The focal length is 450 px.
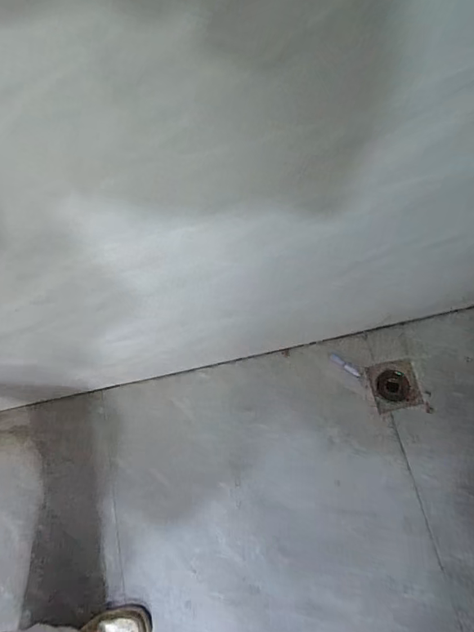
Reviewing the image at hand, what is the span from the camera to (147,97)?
28.3cm

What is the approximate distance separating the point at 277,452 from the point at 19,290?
60.2cm

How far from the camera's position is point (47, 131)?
11.53 inches

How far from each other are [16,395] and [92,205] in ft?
2.022

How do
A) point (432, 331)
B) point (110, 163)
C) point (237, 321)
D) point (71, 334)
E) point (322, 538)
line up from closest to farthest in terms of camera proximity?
point (110, 163)
point (71, 334)
point (237, 321)
point (322, 538)
point (432, 331)

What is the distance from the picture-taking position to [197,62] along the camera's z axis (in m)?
0.267

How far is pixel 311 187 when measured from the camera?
1.354ft

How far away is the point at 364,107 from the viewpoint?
33.1 centimetres

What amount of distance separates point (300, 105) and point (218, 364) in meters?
0.693

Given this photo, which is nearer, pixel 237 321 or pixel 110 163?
pixel 110 163

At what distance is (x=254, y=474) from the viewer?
34.86 inches

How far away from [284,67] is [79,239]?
0.779ft

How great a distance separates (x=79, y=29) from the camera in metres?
0.233

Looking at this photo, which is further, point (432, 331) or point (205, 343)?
point (432, 331)

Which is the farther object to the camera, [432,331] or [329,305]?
[432,331]

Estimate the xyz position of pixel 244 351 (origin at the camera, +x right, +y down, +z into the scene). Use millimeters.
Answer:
(16, 74, 937)

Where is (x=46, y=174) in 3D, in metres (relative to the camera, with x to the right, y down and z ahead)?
(-0.141, -0.104, 0.331)

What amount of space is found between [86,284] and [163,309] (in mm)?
136

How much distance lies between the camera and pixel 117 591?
811 mm

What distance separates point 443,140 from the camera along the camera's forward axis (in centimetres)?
39.2

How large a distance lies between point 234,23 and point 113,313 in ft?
1.371

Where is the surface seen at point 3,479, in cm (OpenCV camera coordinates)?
(-46.5, 32.6, 89.3)

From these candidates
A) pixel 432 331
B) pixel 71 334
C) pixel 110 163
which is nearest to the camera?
pixel 110 163
